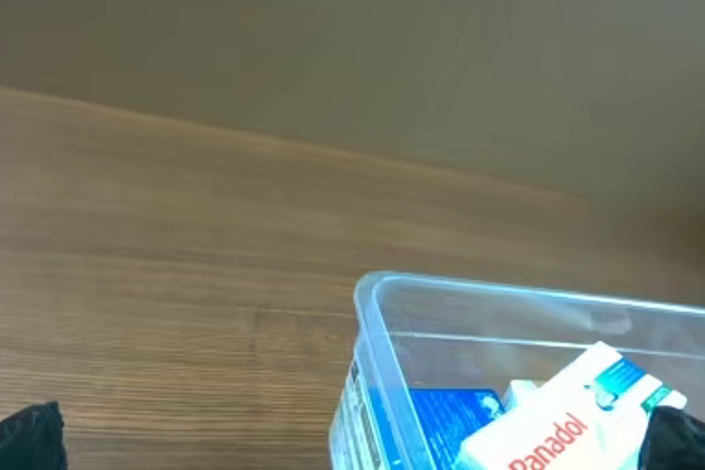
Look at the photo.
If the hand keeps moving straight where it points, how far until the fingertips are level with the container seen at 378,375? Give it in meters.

0.11 m

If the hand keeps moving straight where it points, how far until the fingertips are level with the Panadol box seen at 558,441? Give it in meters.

0.12 m

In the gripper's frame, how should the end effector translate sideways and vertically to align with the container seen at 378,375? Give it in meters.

right by 0.01 m, then down by 0.08 m

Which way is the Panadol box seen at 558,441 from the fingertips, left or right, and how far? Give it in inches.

right by 3 in

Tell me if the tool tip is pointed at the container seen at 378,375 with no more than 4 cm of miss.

no

